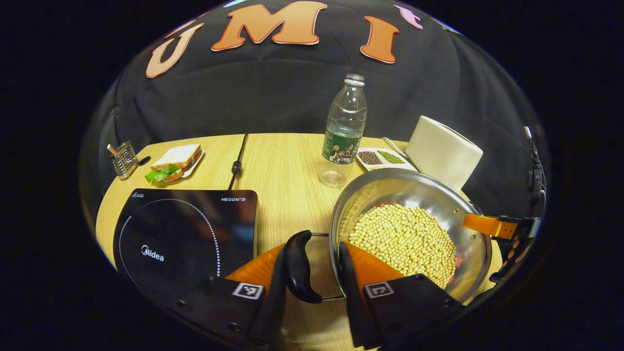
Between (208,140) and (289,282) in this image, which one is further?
(208,140)

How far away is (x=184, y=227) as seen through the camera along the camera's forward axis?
0.13 m

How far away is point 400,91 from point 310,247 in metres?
0.68

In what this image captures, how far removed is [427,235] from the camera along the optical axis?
0.583 feet

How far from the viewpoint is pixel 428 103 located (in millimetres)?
500

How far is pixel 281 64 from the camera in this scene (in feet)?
1.19

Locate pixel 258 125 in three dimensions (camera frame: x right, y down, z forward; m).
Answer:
(-0.188, -0.209, 0.495)

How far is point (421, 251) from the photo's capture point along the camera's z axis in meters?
0.15

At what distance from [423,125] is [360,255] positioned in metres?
0.43

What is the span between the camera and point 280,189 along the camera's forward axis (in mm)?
251

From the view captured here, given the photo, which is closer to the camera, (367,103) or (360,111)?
(360,111)

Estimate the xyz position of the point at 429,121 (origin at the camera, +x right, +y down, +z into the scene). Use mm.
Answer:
(314, -170, 303)

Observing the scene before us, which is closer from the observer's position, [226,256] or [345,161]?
[226,256]

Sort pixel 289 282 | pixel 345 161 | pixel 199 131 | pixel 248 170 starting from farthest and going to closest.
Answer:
pixel 199 131 → pixel 248 170 → pixel 345 161 → pixel 289 282

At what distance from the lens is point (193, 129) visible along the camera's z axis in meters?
0.44

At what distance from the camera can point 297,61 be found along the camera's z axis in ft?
1.20

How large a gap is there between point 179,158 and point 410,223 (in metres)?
0.48

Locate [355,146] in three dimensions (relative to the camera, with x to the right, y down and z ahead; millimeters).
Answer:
(68, -55, 231)

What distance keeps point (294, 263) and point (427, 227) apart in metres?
0.22

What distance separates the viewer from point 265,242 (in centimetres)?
17.8

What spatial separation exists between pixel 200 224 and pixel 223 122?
1.528ft

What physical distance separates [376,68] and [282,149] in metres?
0.49

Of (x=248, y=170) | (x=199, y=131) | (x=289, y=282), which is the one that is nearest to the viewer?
(x=289, y=282)
